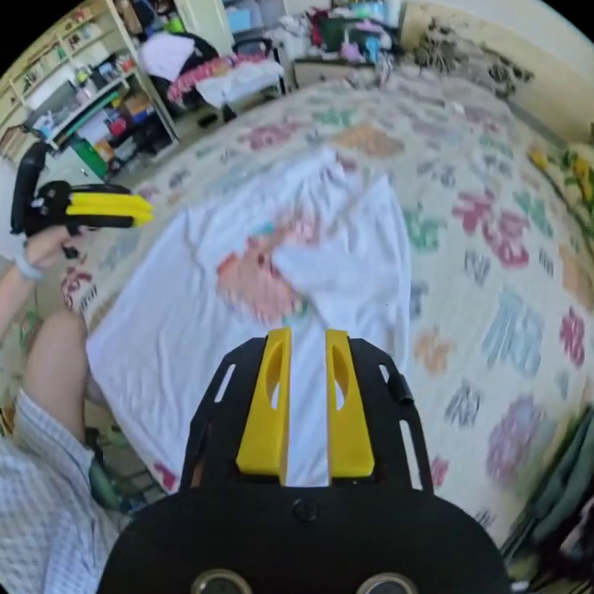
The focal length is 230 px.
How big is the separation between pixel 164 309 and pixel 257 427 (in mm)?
435

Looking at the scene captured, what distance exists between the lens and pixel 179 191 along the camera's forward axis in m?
0.58

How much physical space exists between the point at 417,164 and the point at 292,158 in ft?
1.05

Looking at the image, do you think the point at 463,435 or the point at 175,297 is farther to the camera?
the point at 175,297

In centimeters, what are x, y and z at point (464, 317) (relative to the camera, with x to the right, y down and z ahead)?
(27.9, 2.3, 31.3)

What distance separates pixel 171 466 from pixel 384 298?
0.48m

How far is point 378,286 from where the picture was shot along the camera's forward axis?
360 mm

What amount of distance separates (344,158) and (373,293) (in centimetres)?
39.0

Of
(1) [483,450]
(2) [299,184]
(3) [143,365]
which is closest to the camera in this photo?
(1) [483,450]

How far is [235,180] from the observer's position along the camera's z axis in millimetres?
546

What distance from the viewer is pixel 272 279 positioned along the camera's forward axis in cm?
39.7

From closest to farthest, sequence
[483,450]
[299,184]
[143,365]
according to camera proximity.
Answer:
1. [483,450]
2. [143,365]
3. [299,184]

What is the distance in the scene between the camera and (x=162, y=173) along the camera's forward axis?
0.66m

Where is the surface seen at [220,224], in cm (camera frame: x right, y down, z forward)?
(-17.0, -16.3, 48.2)

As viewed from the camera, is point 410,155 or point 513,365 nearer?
point 513,365

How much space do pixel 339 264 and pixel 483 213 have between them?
0.38 meters

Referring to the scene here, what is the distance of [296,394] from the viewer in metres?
0.31

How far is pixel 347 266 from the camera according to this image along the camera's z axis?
1.268 feet

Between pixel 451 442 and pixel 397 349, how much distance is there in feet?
0.56

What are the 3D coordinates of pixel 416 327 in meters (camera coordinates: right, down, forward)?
(0.188, 0.042, 0.321)

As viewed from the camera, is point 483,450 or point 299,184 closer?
point 483,450

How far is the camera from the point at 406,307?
338 mm

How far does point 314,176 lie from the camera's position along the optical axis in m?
0.50
